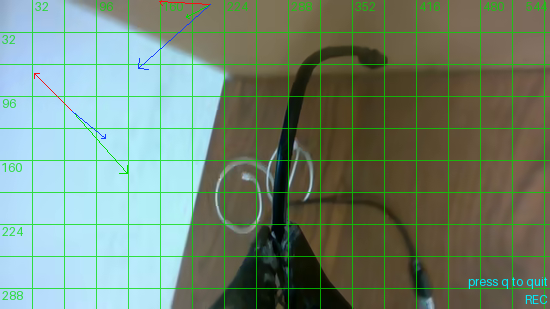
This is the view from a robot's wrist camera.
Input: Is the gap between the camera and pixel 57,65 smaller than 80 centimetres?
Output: Yes.
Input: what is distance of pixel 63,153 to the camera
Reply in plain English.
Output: I'd say 43.1 centimetres.
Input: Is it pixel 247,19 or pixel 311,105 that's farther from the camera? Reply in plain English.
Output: Pixel 311,105 lies farther out.
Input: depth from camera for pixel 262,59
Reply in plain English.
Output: That's 45.9 centimetres.
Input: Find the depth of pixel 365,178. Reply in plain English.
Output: 35.6 centimetres, roughly.
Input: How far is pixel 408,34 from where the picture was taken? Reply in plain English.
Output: Pixel 408,34 sits about 27.7 centimetres away.
